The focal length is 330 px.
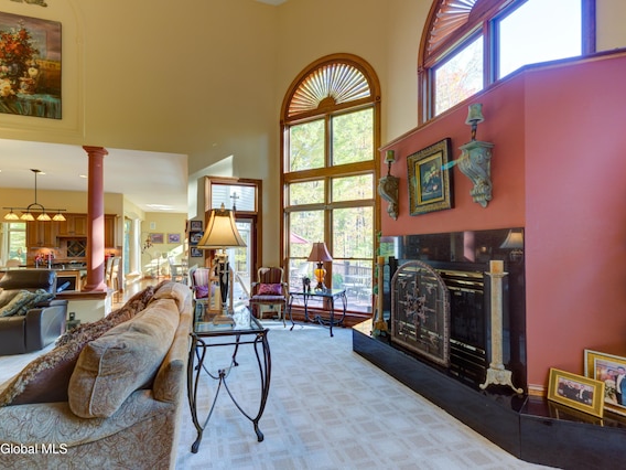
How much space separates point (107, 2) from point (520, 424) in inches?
288

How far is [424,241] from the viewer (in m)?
3.30

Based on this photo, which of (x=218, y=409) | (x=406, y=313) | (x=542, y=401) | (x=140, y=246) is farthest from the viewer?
(x=140, y=246)

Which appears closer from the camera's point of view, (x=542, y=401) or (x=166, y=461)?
(x=166, y=461)

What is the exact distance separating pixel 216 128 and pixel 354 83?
2.49m

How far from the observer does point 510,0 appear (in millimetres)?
3283

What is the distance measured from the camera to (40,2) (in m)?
4.87

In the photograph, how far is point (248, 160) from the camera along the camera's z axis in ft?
19.5

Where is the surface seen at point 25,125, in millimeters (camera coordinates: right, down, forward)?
(-4227, -1614, 4780)

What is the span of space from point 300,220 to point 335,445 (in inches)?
164

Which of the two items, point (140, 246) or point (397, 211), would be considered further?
point (140, 246)

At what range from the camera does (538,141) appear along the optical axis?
2.27 meters

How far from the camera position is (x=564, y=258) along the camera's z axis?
2241mm

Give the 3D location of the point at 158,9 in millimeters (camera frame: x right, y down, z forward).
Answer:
(-2574, -3744, 5418)

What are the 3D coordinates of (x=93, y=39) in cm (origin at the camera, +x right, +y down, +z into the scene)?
(-344, -306, 509)

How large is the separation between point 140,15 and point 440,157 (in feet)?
17.7

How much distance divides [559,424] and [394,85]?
4.52 m

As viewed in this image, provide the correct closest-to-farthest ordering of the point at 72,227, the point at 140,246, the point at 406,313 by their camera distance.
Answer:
the point at 406,313
the point at 72,227
the point at 140,246

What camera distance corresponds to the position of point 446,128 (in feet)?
9.86

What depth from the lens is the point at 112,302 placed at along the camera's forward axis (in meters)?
7.44

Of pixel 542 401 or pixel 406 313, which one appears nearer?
pixel 542 401

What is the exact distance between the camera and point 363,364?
3.68 metres

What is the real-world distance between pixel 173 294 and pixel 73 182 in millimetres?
6830
